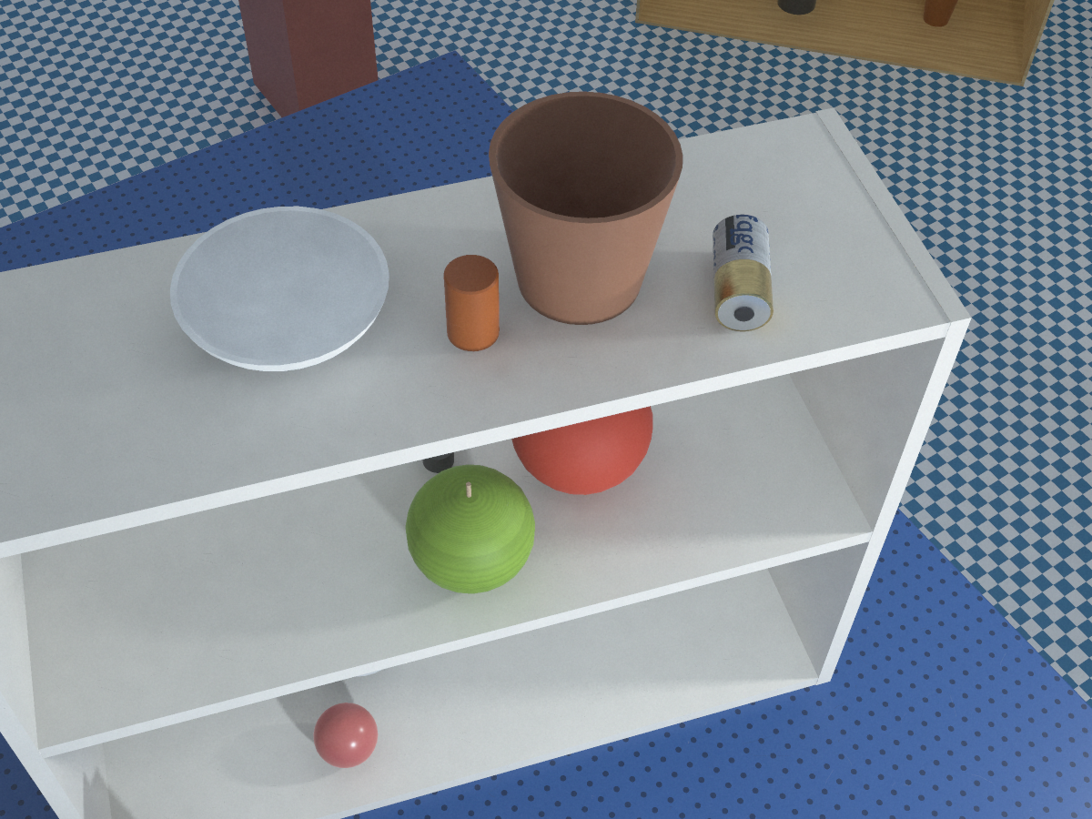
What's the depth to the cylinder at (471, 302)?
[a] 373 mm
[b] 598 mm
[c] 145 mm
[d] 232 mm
b
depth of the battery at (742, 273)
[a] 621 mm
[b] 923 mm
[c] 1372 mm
a
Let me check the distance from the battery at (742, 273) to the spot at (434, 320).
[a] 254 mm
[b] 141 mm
b
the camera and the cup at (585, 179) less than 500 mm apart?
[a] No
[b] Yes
a
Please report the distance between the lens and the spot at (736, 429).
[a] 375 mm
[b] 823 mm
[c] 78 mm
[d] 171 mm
b
